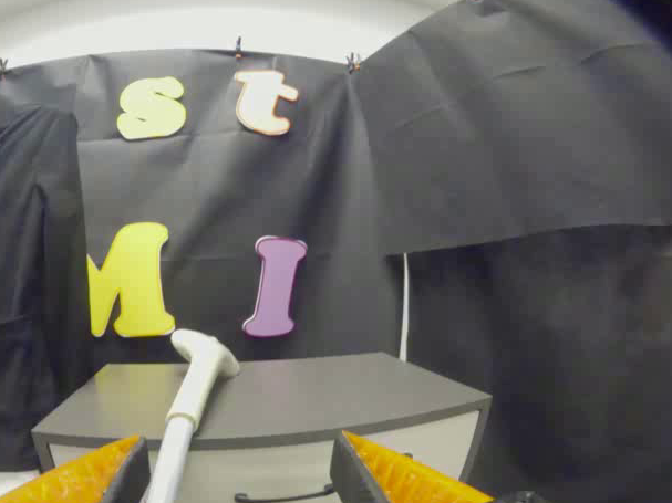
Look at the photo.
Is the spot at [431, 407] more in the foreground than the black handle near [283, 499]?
No.

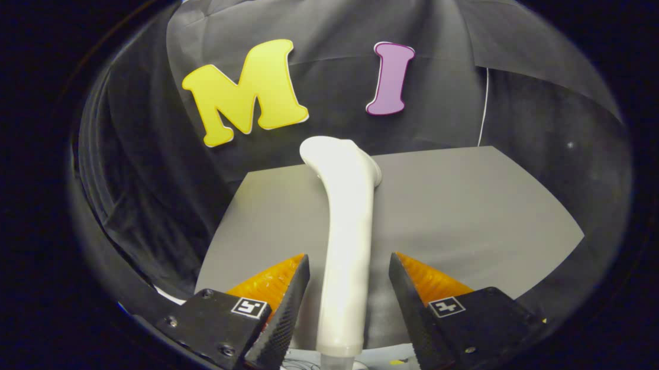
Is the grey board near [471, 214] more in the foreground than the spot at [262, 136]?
Yes.

